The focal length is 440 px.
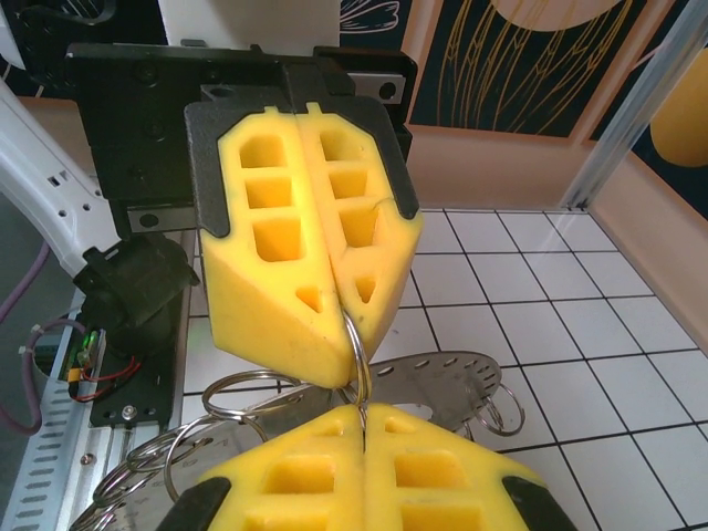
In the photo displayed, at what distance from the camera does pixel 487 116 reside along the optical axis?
72.1 centimetres

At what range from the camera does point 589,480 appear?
0.461 m

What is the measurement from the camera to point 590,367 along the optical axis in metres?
0.566

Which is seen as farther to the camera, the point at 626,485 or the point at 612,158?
the point at 612,158

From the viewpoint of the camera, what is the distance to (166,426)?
42.4 centimetres

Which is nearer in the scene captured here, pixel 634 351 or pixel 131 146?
pixel 131 146

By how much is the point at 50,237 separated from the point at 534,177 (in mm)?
781

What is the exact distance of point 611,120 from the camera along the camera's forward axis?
30.36 inches

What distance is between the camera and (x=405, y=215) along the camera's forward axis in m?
0.102

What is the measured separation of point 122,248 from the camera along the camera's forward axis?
376mm

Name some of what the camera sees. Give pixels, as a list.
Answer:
- keyring (362, 366)

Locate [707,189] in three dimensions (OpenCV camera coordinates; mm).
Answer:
(538, -122, 658)

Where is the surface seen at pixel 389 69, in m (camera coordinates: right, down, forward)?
(0.012, -0.066, 0.144)

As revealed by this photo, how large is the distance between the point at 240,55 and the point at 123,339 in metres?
0.382

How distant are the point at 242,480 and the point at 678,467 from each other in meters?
0.605

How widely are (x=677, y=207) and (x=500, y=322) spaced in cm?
38.4

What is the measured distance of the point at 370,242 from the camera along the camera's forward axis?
0.106 metres

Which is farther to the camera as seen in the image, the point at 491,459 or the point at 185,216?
the point at 185,216
